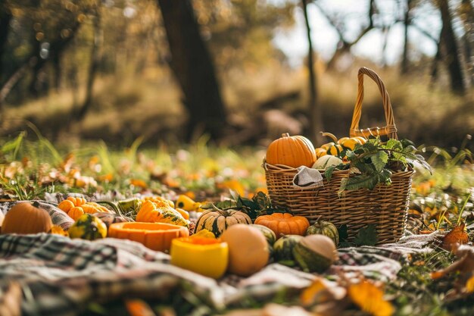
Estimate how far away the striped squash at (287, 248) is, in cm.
223.8
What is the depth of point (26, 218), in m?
2.309
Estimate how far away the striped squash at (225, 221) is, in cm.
267.6
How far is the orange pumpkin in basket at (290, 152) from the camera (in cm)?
283.6
